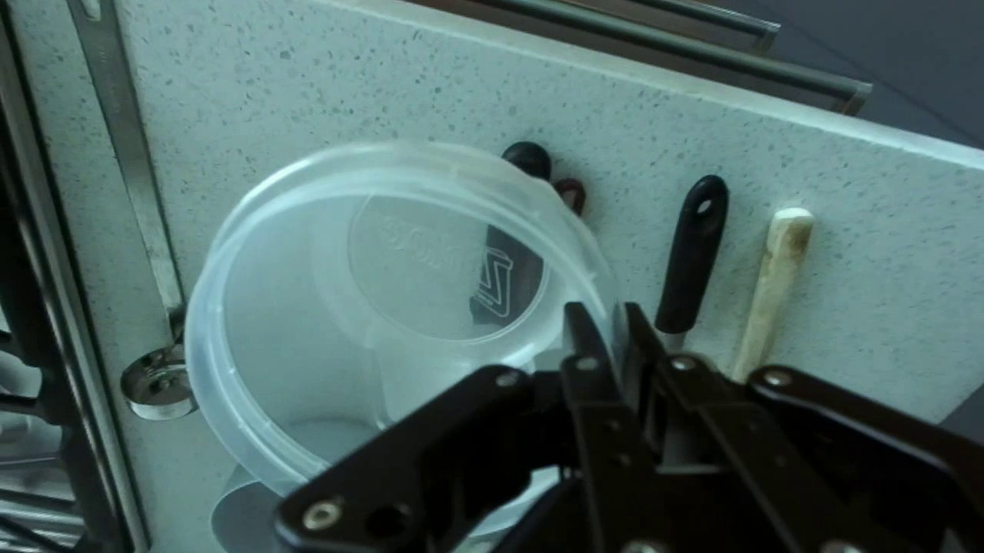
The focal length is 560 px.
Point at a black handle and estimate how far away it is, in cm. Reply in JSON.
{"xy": [695, 250], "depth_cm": 32.9}
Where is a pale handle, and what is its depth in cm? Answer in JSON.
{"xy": [775, 285], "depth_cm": 35.4}
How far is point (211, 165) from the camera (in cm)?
32.0
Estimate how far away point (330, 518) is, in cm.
8.3
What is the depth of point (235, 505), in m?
0.453
